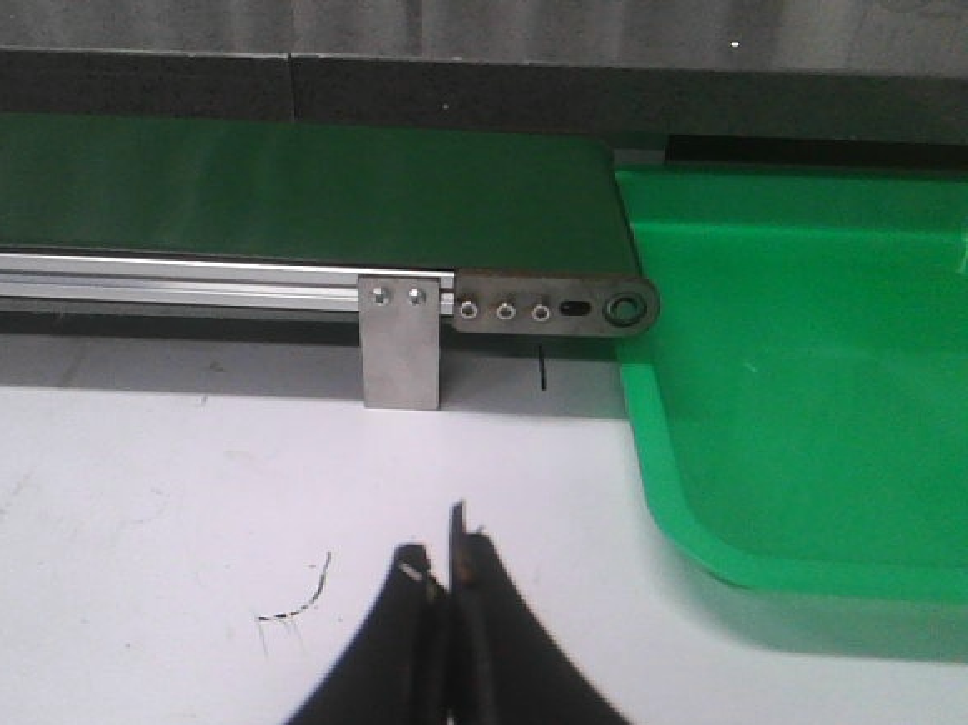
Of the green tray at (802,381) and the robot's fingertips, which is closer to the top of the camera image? The green tray at (802,381) is nearer the top of the camera image than the robot's fingertips.
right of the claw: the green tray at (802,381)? yep
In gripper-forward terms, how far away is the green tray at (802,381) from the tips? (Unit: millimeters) 263 mm in the pointing direction.
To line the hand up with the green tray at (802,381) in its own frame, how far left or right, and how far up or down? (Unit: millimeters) You'd move 169 mm right and 65 mm down.
